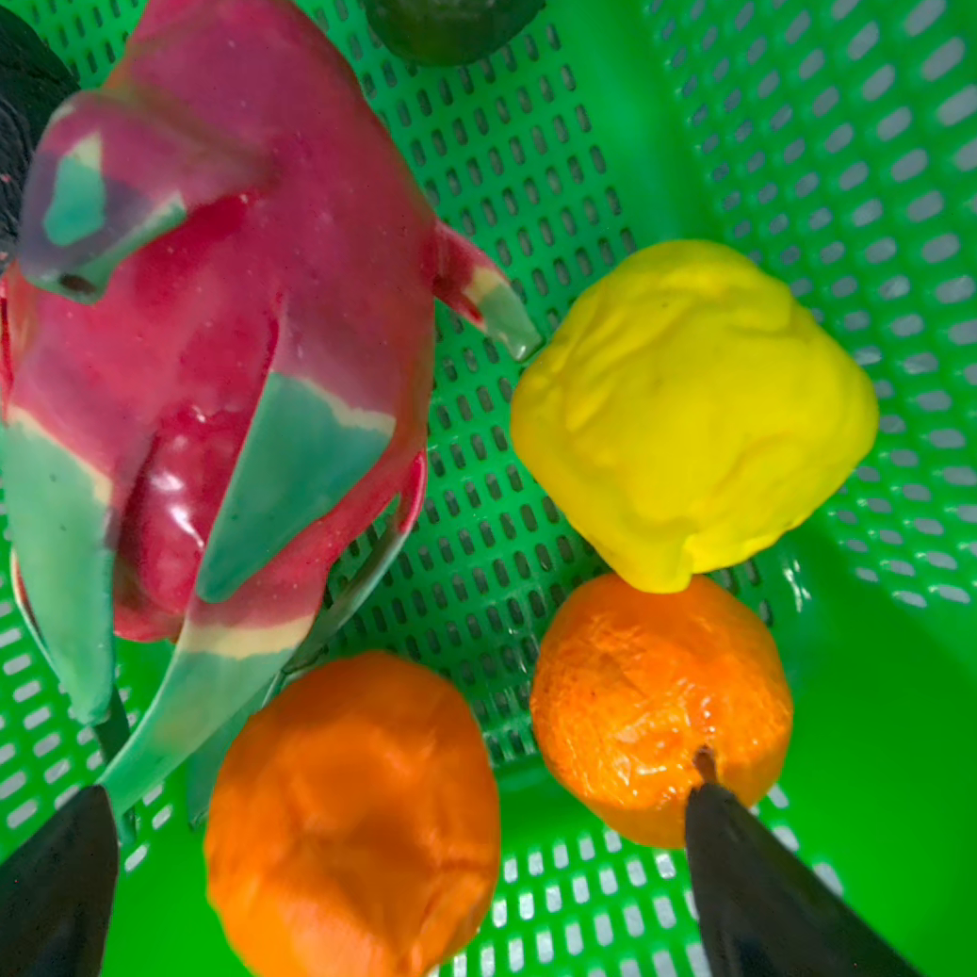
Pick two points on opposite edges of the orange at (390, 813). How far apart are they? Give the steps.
Actual span ≈ 7.4 cm
Endpoints: (211, 903), (489, 764)
Span in the image = √((489 - 211)² + (903 - 764)²) = 311 px
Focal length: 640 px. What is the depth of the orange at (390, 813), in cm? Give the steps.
Distance from the camera = focal length · actual span / span in the image = 640 · 7.4 / 311 = 15.2 cm
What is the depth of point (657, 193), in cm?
17.6
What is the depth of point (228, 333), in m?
0.100
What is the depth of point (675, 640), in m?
0.143
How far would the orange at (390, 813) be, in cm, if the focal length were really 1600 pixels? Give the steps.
Distance from the camera = focal length · actual span / span in the image = 1600 · 7.4 / 311 = 38.1 cm
